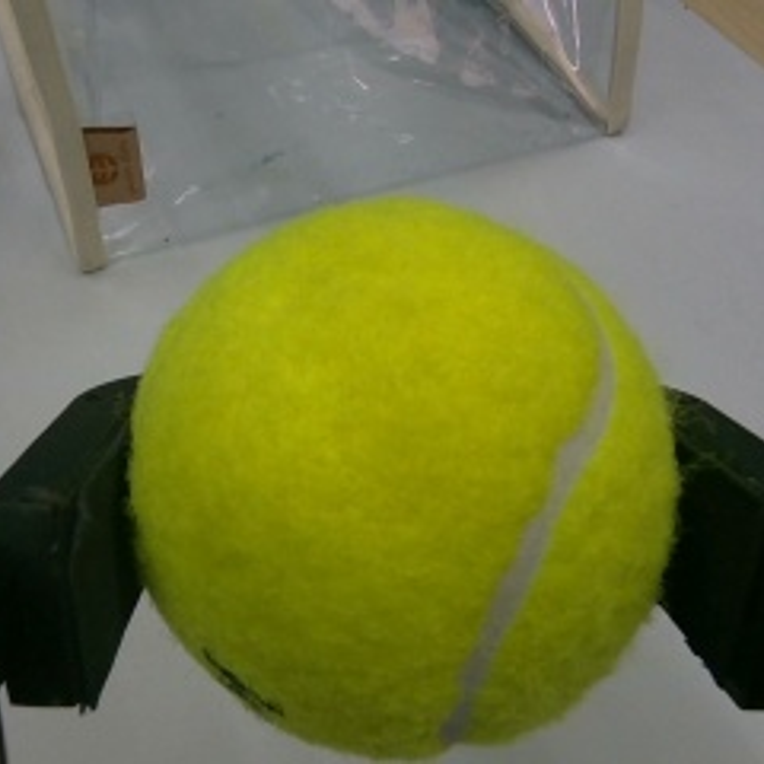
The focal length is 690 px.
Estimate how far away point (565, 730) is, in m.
0.184
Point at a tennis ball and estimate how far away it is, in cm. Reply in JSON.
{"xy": [402, 469], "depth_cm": 4.8}
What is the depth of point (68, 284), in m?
0.259
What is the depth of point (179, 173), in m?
0.293
